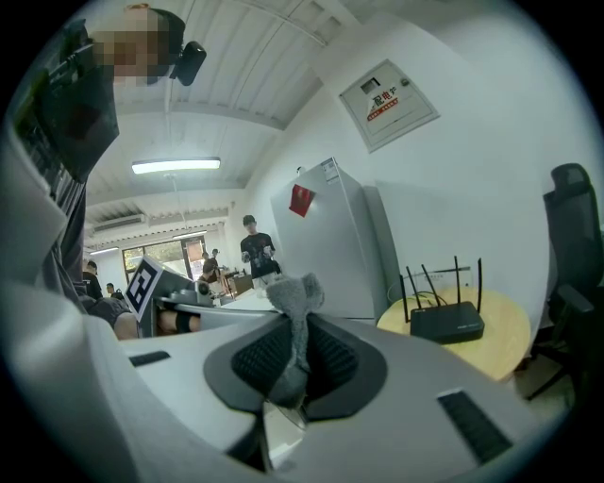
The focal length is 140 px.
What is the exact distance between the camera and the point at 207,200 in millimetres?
3462

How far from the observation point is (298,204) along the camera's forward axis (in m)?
0.804

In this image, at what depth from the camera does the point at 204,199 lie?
3369 millimetres

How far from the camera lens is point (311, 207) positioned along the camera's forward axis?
770 mm

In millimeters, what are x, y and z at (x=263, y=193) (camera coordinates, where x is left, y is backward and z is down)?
(671, -2407, -815)

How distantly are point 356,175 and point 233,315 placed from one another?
1278 millimetres

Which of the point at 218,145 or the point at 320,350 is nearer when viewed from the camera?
the point at 320,350

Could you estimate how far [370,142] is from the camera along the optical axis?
76.7 centimetres

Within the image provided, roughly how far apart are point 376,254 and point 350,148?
0.925m

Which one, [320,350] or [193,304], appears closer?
[320,350]

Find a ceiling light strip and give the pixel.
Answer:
[176,166]

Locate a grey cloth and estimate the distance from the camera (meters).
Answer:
(296, 292), 0.101 meters

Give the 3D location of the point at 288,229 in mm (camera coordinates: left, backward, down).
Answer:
(85, -909, -64)

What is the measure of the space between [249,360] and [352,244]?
66.5cm

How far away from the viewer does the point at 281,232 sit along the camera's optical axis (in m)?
0.953

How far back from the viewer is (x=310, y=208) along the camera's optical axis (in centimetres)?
77.5

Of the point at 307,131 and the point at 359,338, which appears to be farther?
the point at 307,131

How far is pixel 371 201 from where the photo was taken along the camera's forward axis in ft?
3.425

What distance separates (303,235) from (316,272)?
0.758 ft
